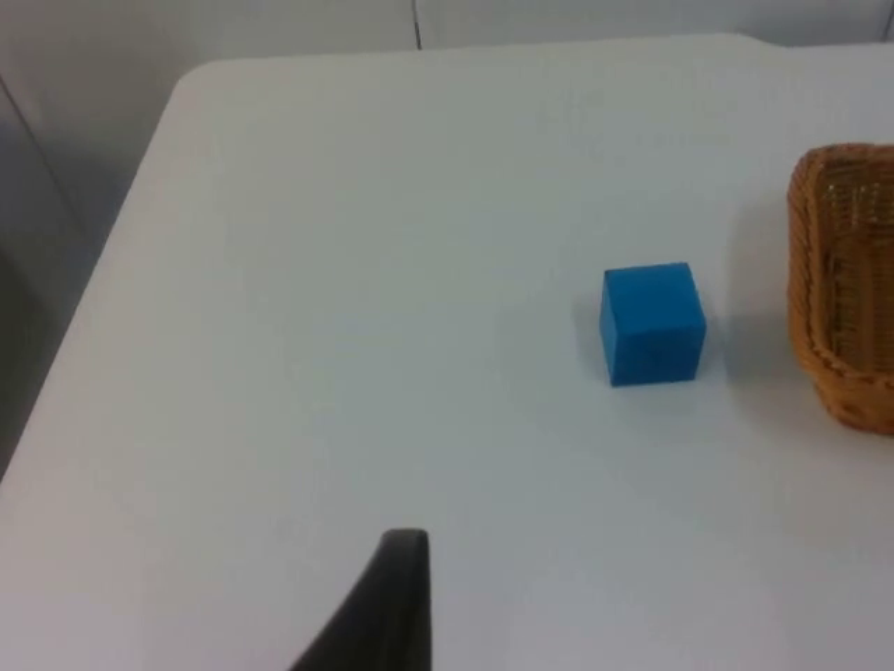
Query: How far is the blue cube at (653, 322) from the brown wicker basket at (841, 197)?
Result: 168 millimeters
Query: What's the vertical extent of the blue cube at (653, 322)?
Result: 49 millimeters
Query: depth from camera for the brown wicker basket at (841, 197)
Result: 537 millimeters
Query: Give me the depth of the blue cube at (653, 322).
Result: 470 millimeters
